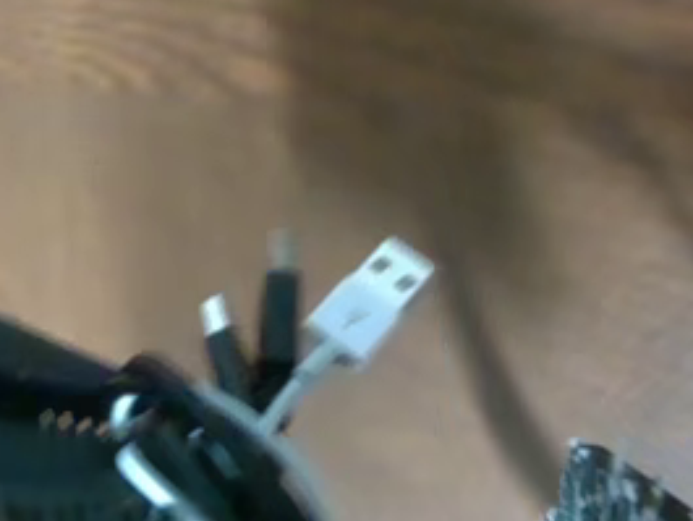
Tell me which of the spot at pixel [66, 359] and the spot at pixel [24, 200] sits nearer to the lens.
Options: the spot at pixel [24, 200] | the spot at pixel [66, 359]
the spot at pixel [66, 359]
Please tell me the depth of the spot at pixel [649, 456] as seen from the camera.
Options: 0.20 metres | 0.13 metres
0.20 metres
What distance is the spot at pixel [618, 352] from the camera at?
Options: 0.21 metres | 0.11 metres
0.21 metres
